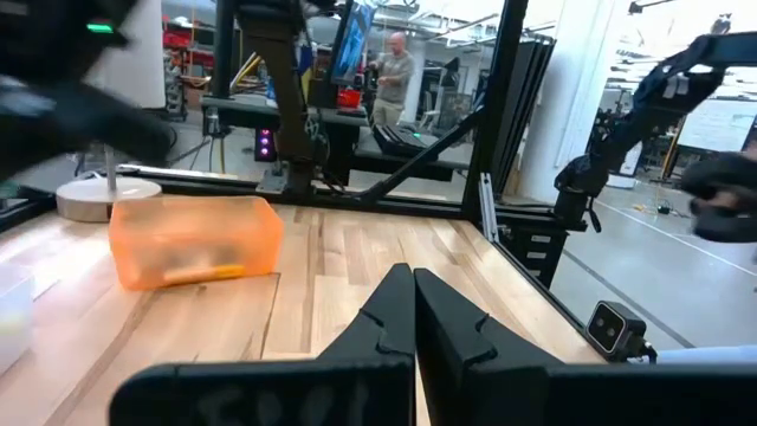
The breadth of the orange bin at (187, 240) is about 9.7 centimeters.
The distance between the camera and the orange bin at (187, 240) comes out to 42.0 centimeters.
